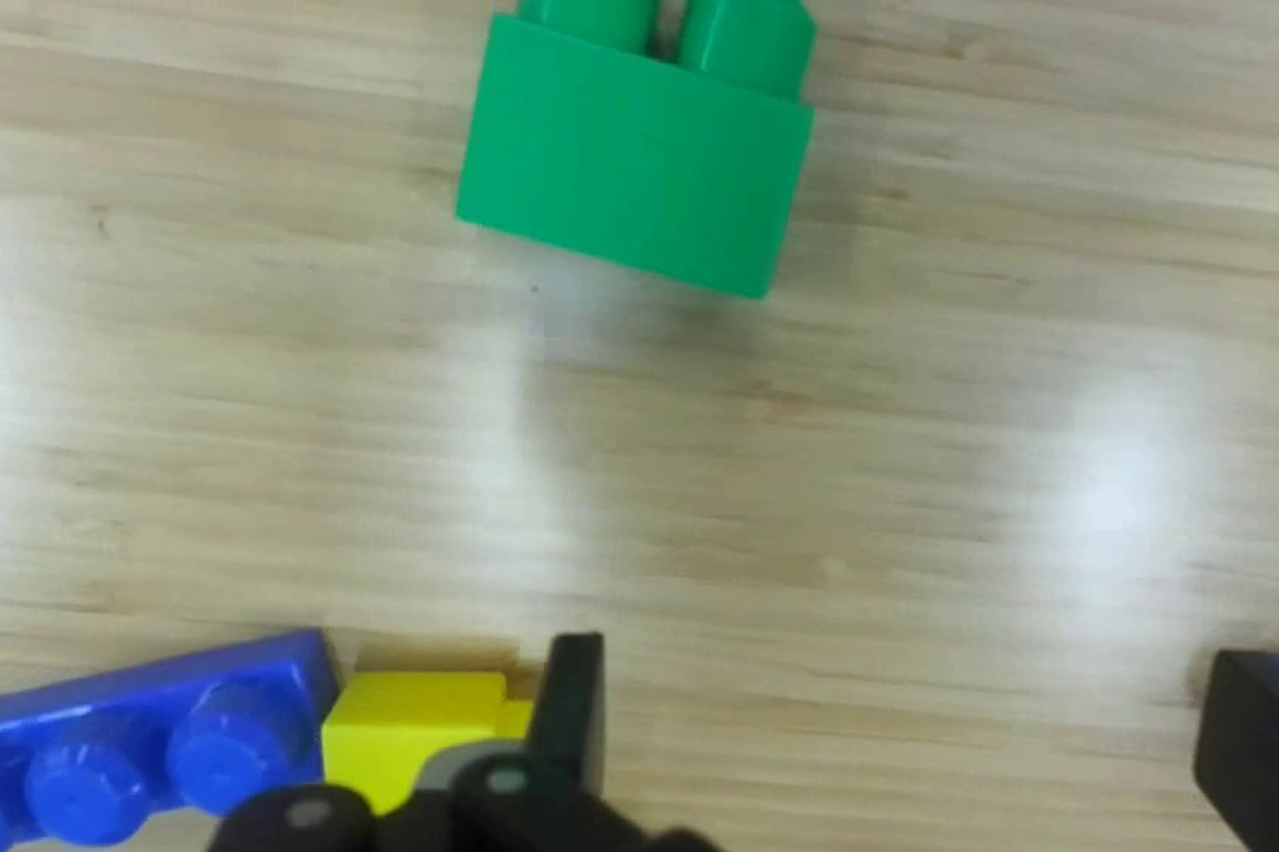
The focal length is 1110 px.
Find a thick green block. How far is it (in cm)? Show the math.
Location: (634, 160)
Edge pixels: (475, 111), (797, 175)
Size in the image = √((797 − 475)² + (175 − 111)²) = 328 px
True size ≈ 6.3 cm
Depth = focal length × true size / size in the image = 1110 × 6.3 / 328 = 21.3 cm
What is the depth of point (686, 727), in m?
0.285
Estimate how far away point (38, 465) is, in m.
0.254
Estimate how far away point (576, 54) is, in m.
0.206
